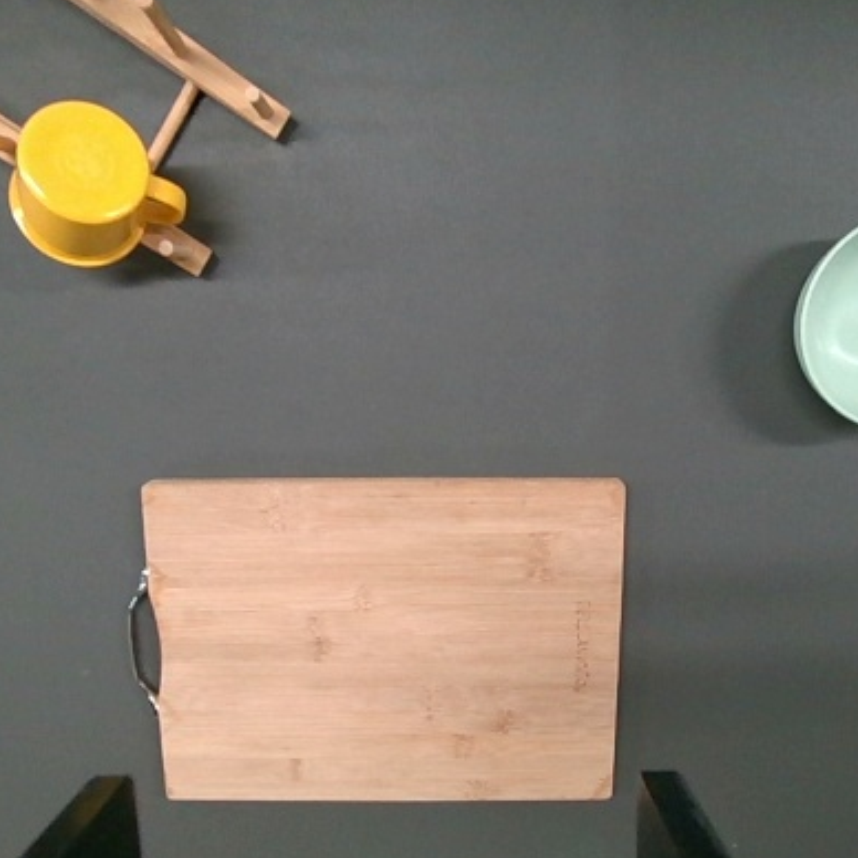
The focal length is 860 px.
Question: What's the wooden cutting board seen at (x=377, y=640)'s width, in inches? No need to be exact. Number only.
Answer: 13

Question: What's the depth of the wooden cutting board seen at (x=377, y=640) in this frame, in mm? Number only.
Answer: 606

